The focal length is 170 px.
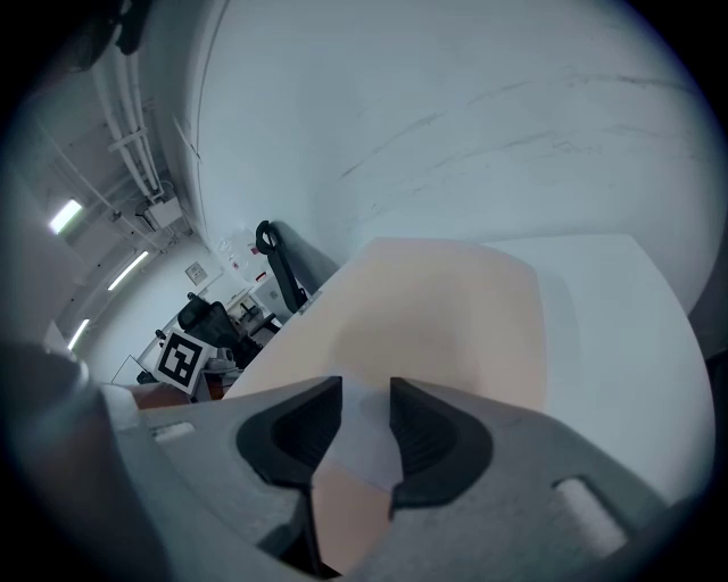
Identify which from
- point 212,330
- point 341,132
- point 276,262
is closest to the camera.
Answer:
point 341,132

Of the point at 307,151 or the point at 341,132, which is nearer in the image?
the point at 341,132

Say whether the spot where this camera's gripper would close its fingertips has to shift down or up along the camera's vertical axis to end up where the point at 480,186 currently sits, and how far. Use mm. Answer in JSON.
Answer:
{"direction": "up", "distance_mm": 287}

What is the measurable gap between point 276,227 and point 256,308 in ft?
11.105

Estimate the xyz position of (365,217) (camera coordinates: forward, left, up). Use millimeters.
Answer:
(557, -6, 246)

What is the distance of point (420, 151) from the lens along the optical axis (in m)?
0.331

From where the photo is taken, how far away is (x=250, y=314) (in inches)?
138.10

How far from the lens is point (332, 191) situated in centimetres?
55.3

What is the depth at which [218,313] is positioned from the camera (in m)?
1.251

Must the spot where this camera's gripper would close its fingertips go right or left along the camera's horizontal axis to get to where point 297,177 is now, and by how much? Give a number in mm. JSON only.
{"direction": "left", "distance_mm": 258}

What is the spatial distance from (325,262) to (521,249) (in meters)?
0.805

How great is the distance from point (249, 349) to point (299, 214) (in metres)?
1.124

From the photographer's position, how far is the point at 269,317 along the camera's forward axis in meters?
1.207

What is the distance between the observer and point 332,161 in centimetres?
46.9

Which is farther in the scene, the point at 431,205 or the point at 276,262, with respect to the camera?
the point at 276,262

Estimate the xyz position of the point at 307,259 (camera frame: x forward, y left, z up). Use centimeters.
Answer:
(98.1, 33.4, 17.9)

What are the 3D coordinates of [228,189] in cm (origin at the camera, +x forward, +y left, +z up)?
(98.5, 102.8, 76.3)

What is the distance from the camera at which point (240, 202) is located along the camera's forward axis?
100.3cm

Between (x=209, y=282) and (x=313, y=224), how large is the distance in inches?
194.71

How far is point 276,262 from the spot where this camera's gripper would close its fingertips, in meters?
0.943

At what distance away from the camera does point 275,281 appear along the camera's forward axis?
4.365 feet

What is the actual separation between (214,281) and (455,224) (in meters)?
5.415

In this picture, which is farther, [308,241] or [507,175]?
[308,241]

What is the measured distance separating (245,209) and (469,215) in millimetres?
1364

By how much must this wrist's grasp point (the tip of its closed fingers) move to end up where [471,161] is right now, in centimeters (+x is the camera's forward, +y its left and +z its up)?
(18.0, -24.1, 33.3)

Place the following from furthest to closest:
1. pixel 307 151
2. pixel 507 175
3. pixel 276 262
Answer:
pixel 276 262, pixel 307 151, pixel 507 175

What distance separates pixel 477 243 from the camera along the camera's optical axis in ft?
1.314
